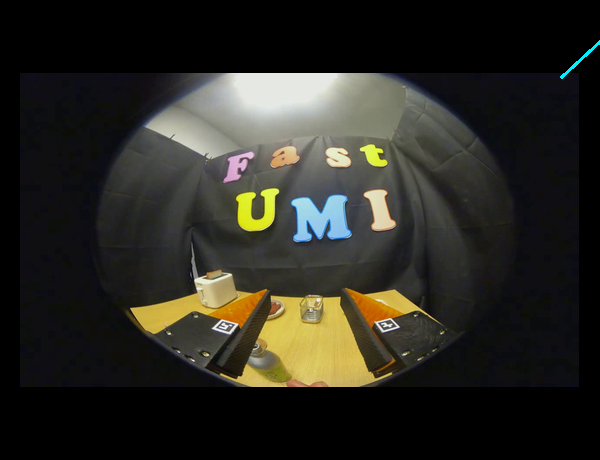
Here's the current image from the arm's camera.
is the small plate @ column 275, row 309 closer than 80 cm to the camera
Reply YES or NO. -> YES
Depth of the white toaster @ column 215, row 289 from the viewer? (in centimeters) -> 50.5
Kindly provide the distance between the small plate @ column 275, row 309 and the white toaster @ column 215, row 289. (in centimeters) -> 28.6
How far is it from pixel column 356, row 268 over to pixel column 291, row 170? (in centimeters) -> 82.6
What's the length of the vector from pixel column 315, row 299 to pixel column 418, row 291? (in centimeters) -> 65.5
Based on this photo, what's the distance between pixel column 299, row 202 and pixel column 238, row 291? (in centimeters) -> 77.1
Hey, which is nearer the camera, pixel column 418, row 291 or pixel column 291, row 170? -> pixel column 418, row 291
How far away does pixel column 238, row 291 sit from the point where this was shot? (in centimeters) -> 82.1
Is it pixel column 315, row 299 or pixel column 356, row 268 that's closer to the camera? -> pixel column 315, row 299
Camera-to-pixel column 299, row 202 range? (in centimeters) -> 83.3
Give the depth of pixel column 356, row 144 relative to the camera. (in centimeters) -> 83.6
